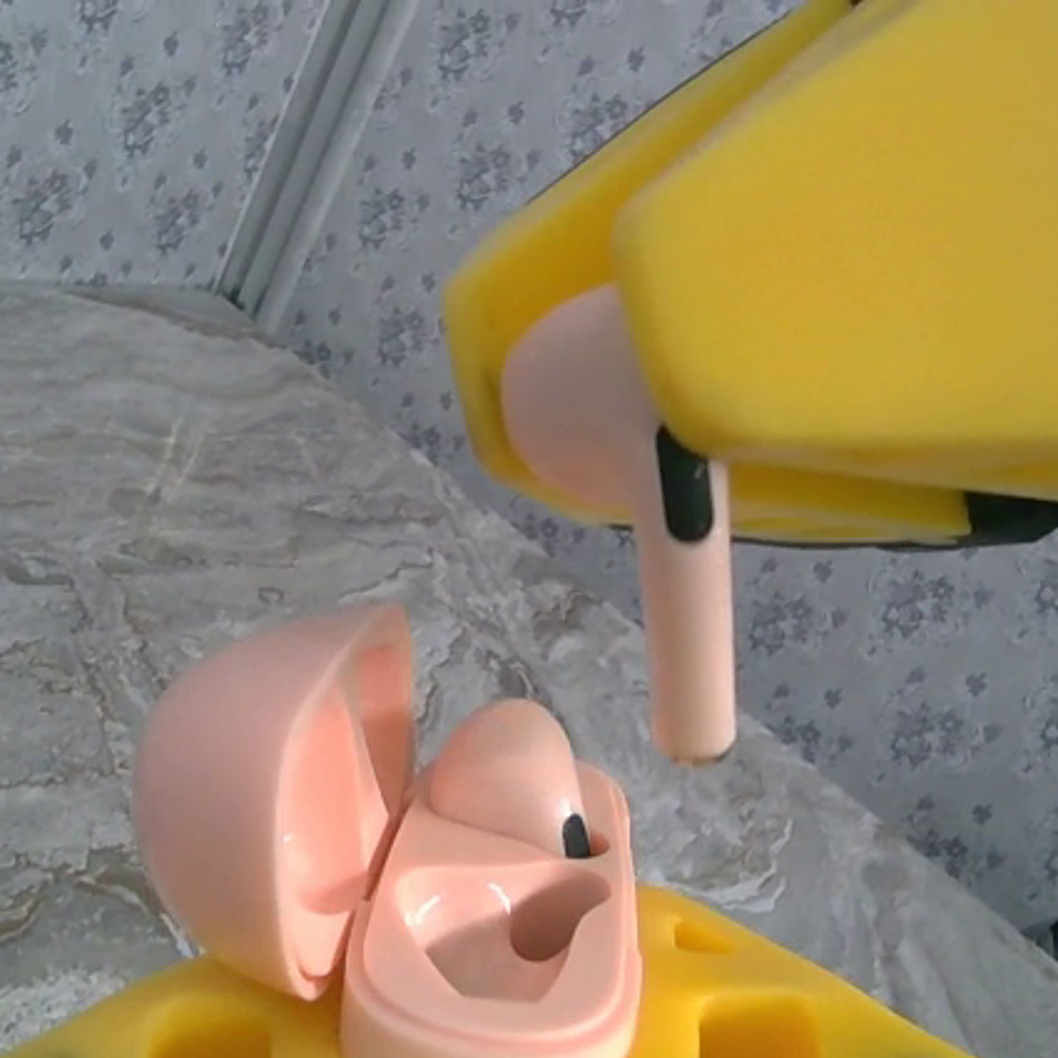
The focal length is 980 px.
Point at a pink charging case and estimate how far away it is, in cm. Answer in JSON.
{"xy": [319, 860], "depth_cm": 6.8}
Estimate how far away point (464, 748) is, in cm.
8.6
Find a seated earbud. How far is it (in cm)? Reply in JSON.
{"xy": [504, 777], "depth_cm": 8.2}
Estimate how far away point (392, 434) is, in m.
0.666
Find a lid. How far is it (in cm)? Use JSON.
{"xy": [277, 748], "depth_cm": 6.2}
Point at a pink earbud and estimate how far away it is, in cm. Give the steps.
Pixel: (586, 429)
Opposite edges: (547, 314), (736, 698)
Size in pixels = √((736 − 547)² + (698 − 314)²) = 428 px
Actual size ≈ 2.9 cm
Distance from the camera = focal length × actual size / size in pixels = 980 × 2.9 / 428 = 6.6 cm
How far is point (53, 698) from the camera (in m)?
0.340
